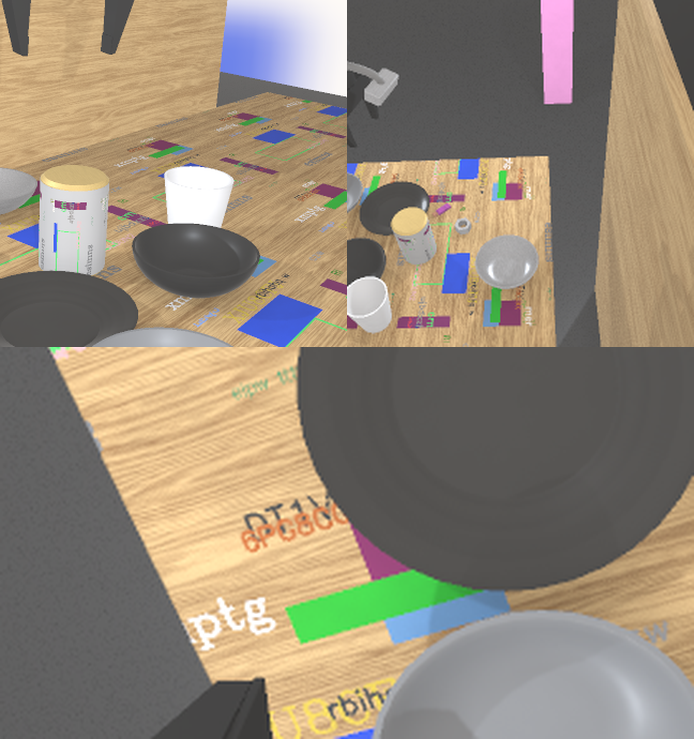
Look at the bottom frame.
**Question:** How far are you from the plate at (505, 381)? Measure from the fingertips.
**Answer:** The gap is 258 millimeters.

